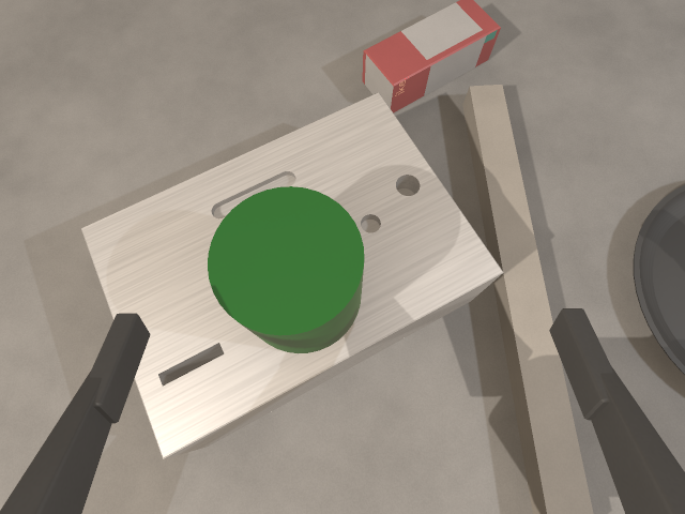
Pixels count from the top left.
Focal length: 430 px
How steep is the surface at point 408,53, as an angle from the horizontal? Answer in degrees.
0°

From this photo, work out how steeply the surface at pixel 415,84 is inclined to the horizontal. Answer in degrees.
90°

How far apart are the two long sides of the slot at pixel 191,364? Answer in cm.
0.5 cm

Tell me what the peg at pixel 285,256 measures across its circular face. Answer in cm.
4.9 cm

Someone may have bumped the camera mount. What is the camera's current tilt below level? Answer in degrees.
71°

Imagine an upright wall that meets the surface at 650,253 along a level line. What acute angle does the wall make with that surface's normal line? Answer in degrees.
22°

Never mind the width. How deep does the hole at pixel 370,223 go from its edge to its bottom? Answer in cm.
0.5 cm

